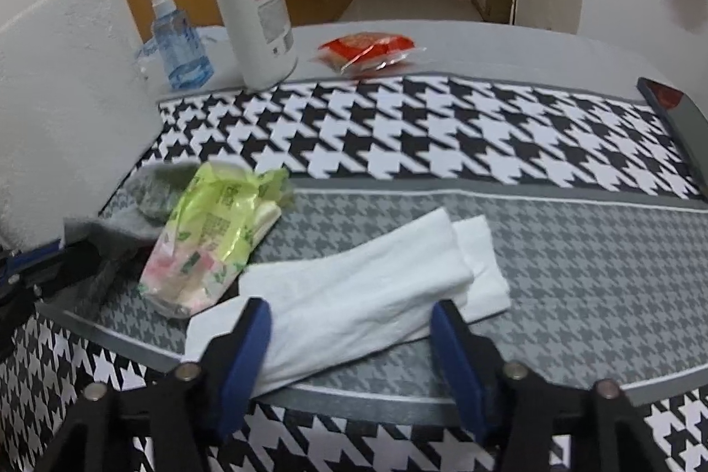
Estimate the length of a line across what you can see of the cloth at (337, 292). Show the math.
Real size ~ 4.2 cm
Endpoints: (325, 257), (359, 358)
Size in the image = sqrt((359 - 325)**2 + (358 - 257)**2) = 107 px
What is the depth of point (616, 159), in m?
0.174
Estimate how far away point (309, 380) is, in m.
0.122
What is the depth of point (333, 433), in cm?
10.7
